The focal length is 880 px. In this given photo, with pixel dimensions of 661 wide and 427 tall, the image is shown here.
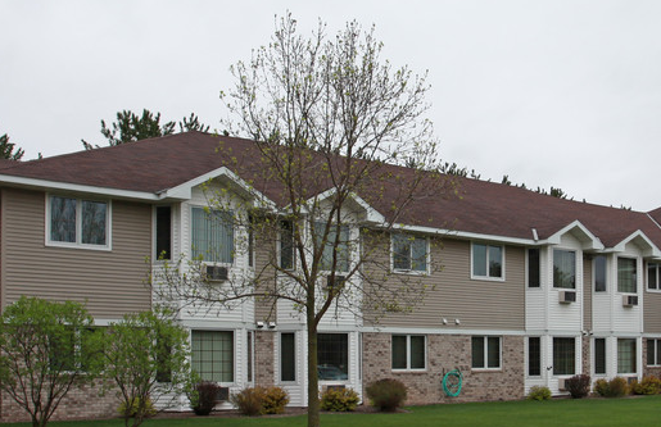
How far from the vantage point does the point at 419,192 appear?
18626 mm

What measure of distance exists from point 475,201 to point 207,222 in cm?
1182

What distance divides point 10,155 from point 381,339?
1195 inches

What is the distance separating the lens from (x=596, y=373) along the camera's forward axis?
101 feet

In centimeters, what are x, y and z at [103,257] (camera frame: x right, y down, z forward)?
(-533, 105, 2133)

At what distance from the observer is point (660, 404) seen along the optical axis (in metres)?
23.8

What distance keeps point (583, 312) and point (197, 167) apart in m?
15.1

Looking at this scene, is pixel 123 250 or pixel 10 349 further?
pixel 123 250

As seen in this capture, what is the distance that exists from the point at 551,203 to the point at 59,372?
2440 centimetres

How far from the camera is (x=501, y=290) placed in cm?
2853

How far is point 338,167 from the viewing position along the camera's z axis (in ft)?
56.5

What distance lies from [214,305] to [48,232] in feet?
14.0

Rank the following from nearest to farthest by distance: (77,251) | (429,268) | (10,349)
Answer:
(10,349)
(77,251)
(429,268)

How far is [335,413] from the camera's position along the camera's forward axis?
2186cm

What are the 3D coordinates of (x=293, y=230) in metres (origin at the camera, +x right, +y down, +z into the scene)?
(-0.66, 0.31, 16.18)

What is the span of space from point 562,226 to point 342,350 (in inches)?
377

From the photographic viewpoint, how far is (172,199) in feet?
70.9

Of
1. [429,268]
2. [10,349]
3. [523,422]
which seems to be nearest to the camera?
[10,349]

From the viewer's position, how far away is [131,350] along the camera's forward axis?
524 inches

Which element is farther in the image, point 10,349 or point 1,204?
point 1,204

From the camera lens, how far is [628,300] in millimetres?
31957

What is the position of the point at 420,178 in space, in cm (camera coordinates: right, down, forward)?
(164, -62, 1582)
